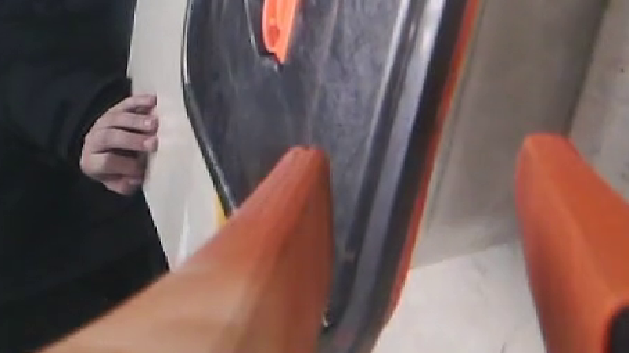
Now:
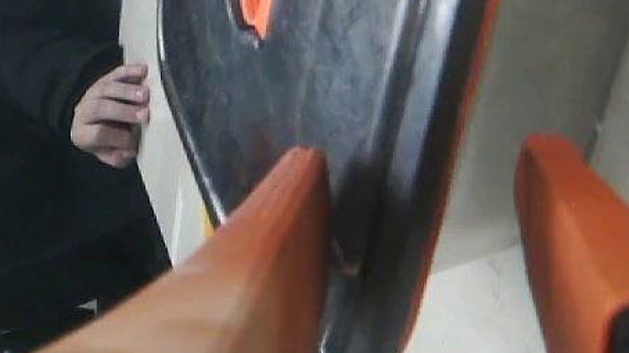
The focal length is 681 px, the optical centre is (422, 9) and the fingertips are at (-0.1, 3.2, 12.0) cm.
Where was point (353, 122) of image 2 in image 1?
[356, 126]
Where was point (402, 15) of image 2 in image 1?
[396, 40]
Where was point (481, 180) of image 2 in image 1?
[463, 178]
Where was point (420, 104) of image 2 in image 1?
[408, 108]
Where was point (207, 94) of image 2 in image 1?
[229, 112]
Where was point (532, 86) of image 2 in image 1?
[507, 102]
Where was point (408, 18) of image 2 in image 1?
[401, 42]
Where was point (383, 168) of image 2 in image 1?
[379, 162]
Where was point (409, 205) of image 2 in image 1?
[395, 197]
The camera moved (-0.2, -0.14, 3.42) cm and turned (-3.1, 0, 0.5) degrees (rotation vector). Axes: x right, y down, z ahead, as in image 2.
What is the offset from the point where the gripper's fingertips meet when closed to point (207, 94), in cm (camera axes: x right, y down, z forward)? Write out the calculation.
In image 1: (229, 112)
Lens distortion: small
Corrected for the turn = (229, 112) rotated by (3.1, 0, -0.5) degrees = (231, 76)
Parallax in x = 231 - 207 = 24 px
Pixels from centre = 231 - 422 = -191 px
Depth = (focal length × move right - pixels from centre × move ahead) / parallax = (681 × (-0.2) - (-191) × 3.42) / 24 = (-136.2 - (-653.22)) / 24 = 517.02 / 24 = 21.5 cm
Right of the camera = (x - centre x) × depth / focal length = (207 - 422) × 21.5 / 681 = -6.8 cm
Down from the camera = (y - centre y) × depth / focal length = (94 - 9) × 21.5 / 681 = 2.7 cm
From the fingertips = (right, down, depth) - fingertips = (-6.8, 2.7, 21.5) - (-0.1, 3.2, 12.0) = (-6.7, -0.5, 9.5) cm
Would the fingertips close on that exact spot? no
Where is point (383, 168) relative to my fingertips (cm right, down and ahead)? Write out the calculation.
In image 1: (379, 162)
Lens distortion: small
Corrected for the turn = (379, 162) rotated by (3.1, 0, -0.5) degrees = (381, 124)
Parallax in y = 124 - 168 = -44 px
Pixels from centre = 124 - 9 = 115 px
Depth = (focal length × move down - pixels from centre × move ahead) / parallax = (681 × (-0.14) - 115 × 3.42) / (-44) = (-95.34 - 393.3) / (-44) = -488.64 / (-44) = 11.1 cm
Right of the camera = (x - centre x) × depth / focal length = (383 - 422) × 11.1 / 681 = -0.6 cm
Down from the camera = (y - centre y) × depth / focal length = (168 - 9) × 11.1 / 681 = 2.6 cm
From the fingertips = (right, down, depth) - fingertips = (-0.6, 2.6, 11.1) - (-0.1, 3.2, 12.0) = (-0.5, -0.6, -0.9) cm
Would the fingertips close on that exact spot? yes
